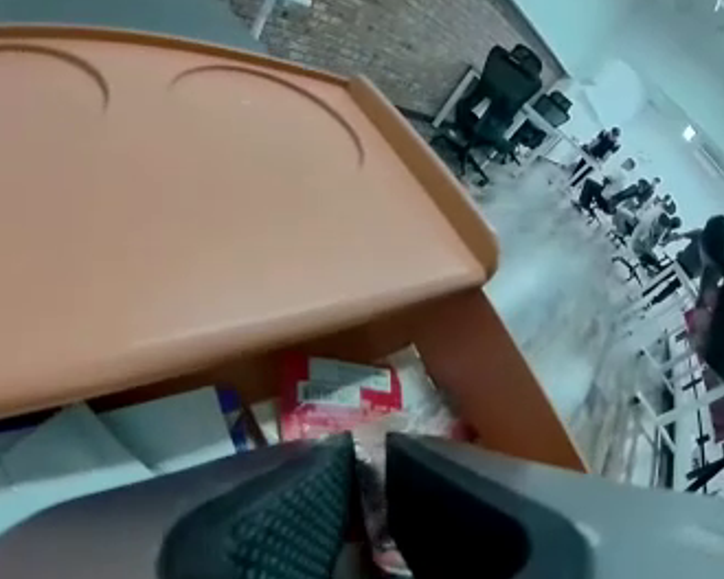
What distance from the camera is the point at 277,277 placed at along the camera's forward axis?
0.08m

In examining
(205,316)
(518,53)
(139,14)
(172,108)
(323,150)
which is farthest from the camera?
(518,53)

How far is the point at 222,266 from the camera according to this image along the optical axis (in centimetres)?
7.0

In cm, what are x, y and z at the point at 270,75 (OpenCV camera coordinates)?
(-4.2, -9.8, 13.2)

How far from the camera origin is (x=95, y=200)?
61 mm

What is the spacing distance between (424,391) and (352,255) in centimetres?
9.4

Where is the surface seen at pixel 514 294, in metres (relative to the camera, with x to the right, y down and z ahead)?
(0.938, 0.038, 1.925)

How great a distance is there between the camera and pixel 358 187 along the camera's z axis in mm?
115

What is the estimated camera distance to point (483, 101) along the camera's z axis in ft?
6.98

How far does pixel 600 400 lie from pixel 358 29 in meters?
2.82

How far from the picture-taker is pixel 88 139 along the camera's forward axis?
67 millimetres

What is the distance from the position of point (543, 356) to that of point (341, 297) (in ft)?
6.46

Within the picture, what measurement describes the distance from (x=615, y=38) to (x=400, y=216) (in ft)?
17.09

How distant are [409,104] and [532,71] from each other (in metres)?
1.11

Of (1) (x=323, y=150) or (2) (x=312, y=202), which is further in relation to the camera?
(1) (x=323, y=150)

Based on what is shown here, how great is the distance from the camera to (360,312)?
0.09 meters

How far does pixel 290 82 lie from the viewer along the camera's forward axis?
5.49 inches

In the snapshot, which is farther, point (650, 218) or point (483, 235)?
point (650, 218)

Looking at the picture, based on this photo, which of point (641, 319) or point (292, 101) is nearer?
point (292, 101)

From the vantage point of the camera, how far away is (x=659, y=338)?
9.552 feet

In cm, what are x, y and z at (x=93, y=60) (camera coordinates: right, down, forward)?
(-9.2, -7.7, 8.0)

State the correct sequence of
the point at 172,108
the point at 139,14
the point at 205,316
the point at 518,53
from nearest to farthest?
the point at 205,316 < the point at 172,108 < the point at 139,14 < the point at 518,53

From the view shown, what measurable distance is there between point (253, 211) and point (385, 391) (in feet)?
0.33
